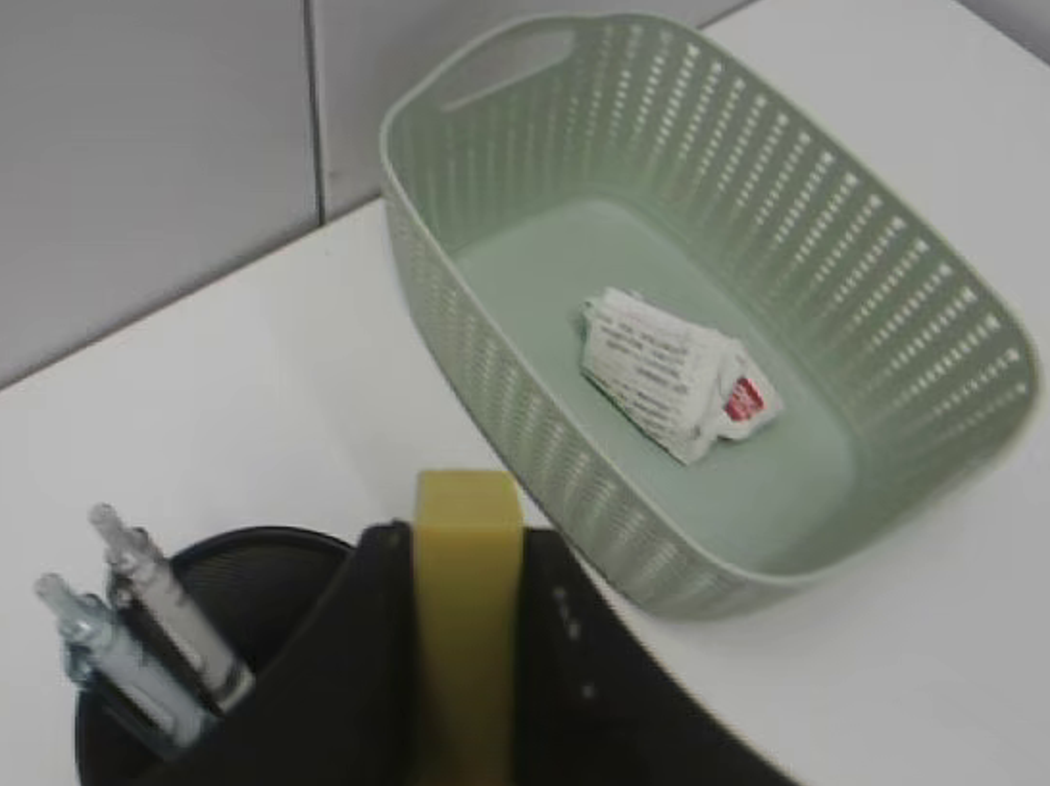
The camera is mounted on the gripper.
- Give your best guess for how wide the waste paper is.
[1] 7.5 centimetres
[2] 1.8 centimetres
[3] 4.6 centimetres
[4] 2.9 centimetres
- 3
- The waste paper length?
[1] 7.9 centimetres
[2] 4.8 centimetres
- 1
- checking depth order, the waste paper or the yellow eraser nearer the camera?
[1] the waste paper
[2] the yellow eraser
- 2
